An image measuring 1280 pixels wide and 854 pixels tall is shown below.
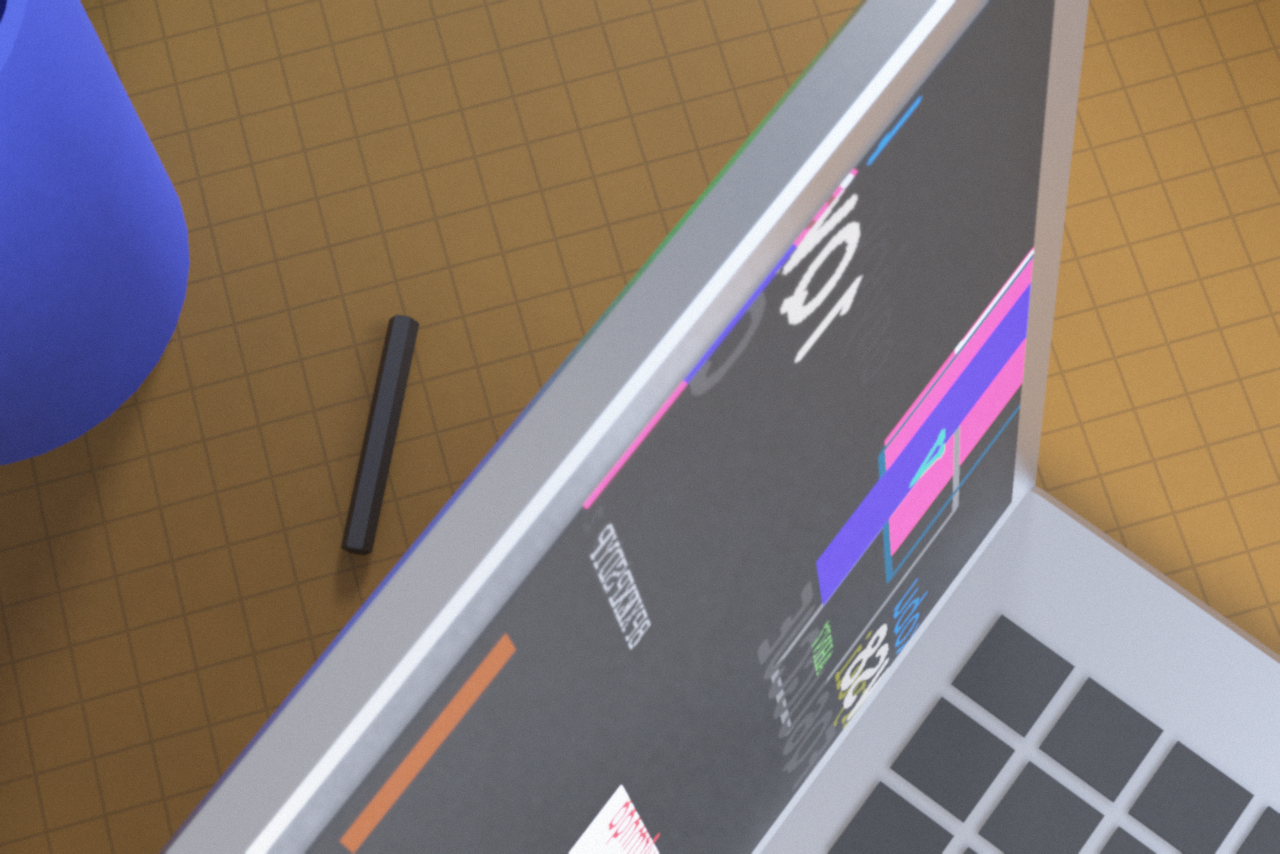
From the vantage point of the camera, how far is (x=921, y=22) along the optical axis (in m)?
0.218

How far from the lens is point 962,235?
0.879 ft

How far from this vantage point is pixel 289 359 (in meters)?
0.421

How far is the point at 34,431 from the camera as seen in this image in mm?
404

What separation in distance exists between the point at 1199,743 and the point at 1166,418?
66 mm

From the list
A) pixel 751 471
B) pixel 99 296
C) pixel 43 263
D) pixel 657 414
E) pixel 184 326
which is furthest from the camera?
pixel 184 326

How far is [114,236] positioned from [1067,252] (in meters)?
0.184

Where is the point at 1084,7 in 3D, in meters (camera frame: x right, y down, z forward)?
(0.053, -0.050, 0.259)

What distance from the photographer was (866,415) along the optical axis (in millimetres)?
277

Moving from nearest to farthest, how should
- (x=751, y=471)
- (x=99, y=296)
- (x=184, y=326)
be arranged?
(x=751, y=471), (x=99, y=296), (x=184, y=326)

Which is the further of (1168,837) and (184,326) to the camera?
(184,326)

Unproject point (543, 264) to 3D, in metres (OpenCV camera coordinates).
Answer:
(-0.019, -0.032, 0.426)

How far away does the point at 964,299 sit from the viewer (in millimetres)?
285

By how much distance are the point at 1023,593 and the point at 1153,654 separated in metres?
0.026

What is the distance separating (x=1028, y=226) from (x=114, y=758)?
203 mm

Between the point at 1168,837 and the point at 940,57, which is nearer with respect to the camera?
the point at 940,57

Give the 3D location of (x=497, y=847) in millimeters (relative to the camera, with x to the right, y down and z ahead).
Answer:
(-16, 48, 248)

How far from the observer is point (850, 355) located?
0.841 ft

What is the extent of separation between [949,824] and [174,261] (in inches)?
7.09

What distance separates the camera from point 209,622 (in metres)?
0.404

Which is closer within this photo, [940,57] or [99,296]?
[940,57]

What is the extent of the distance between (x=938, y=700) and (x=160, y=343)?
0.537 ft

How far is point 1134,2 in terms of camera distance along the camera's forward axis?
0.444m
